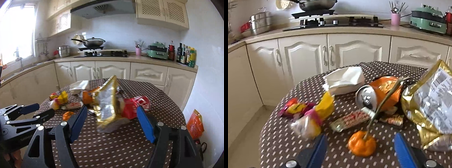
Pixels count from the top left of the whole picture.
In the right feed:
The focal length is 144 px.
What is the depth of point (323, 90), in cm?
34.6
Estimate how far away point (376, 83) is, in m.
0.318
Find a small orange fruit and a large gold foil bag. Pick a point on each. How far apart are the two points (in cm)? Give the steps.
Small orange fruit: pixel (361, 145), depth ≈ 19.6 cm
Large gold foil bag: pixel (438, 107), depth ≈ 19.4 cm
Gap in the image plane ≈ 12.7 cm
Depth gap = 19.6 - 19.4 = 0.2 cm
Straight-line distance = sqrt(gap in the image plane^2 + depth gap^2) = sqrt(12.7^2 + 0.2^2) = 12.7 cm
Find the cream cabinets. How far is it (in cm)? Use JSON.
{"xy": [312, 56], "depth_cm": 94.0}
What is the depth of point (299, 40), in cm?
87.8
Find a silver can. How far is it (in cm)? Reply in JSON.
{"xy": [367, 96], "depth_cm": 25.9}
